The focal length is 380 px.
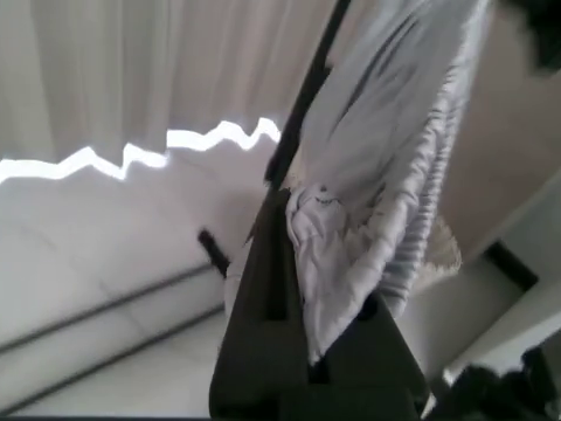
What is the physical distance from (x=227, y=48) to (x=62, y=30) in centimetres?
53.5

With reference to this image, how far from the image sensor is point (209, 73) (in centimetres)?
135.6

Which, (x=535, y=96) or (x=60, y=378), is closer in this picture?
(x=60, y=378)

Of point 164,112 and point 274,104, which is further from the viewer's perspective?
point 274,104

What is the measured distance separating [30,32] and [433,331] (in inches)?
59.82

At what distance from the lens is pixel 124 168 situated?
4.402ft

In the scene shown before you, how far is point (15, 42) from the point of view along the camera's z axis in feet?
3.03

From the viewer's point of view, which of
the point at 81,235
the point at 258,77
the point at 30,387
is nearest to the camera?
the point at 30,387

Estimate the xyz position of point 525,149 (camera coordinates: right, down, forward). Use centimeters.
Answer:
(85.6, -21.5, 135.5)

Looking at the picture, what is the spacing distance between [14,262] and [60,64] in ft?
1.85

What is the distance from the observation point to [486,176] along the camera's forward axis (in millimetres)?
1456

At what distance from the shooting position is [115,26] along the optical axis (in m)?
1.02

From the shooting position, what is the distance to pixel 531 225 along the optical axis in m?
1.53

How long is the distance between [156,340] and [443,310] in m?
1.02

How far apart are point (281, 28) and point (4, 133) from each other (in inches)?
38.61

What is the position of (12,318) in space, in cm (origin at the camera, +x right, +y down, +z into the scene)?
(-67.3, 27.2, 90.8)

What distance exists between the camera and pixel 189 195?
1369 millimetres

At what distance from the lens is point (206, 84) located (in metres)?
1.39

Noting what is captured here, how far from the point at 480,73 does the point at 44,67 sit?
1.43 m

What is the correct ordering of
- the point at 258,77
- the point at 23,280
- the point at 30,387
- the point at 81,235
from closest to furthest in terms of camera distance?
the point at 30,387, the point at 23,280, the point at 81,235, the point at 258,77

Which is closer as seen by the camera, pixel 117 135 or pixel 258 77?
pixel 117 135

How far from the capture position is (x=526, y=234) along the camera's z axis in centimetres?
156.8

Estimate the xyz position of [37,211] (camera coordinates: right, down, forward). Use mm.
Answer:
(-745, 2, 1121)
